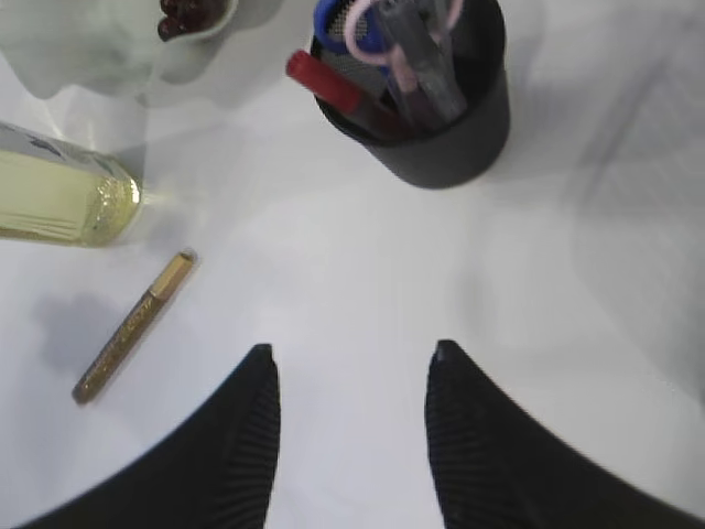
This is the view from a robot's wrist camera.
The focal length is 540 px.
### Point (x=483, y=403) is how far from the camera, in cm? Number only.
8.9

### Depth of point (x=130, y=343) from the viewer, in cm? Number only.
36.7

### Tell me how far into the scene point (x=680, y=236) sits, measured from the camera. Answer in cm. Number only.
27.4

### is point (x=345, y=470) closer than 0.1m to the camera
nope

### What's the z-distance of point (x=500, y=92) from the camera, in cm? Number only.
23.8

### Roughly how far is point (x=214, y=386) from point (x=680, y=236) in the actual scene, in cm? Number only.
28.2

